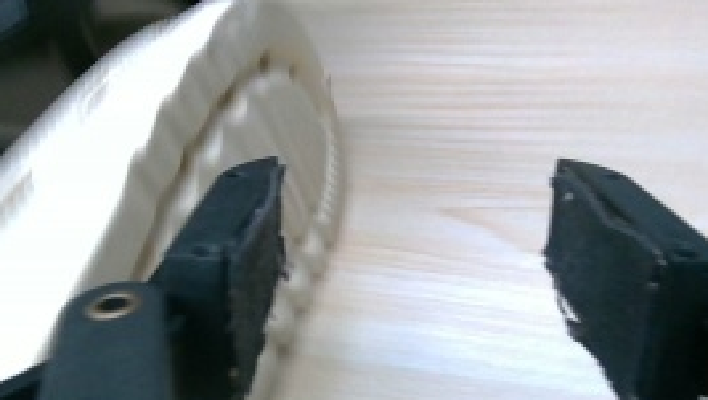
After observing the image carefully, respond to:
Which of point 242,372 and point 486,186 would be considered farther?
point 486,186

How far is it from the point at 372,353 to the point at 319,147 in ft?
0.265

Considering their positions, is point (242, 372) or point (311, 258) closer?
point (242, 372)

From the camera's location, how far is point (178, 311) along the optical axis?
0.240 feet

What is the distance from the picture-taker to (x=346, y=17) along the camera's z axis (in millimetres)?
352

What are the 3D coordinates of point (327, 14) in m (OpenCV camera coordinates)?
(-0.016, -0.117, 0.356)

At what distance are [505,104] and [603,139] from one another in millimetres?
49

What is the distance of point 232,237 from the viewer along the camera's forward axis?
7.7cm

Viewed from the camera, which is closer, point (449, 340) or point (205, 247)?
point (205, 247)

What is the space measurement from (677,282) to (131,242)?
109mm

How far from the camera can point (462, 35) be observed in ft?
1.054

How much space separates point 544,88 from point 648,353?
0.752 feet

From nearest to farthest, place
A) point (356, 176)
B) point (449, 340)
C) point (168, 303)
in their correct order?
point (168, 303) < point (449, 340) < point (356, 176)

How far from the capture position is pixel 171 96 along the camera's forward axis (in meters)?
0.140

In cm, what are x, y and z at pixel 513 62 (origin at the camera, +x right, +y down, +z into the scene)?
(8.4, -7.3, 29.9)

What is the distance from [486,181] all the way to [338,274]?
0.076 metres

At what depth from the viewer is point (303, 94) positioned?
20.8cm

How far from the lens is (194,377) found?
7.6 cm

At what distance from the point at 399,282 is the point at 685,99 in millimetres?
164

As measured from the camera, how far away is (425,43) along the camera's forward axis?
32.1 cm

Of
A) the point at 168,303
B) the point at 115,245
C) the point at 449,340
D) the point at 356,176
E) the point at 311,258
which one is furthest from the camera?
the point at 356,176

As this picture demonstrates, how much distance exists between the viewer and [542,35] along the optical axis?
31.1 centimetres

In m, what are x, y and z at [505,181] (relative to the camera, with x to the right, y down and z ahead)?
(0.065, -0.008, 0.246)
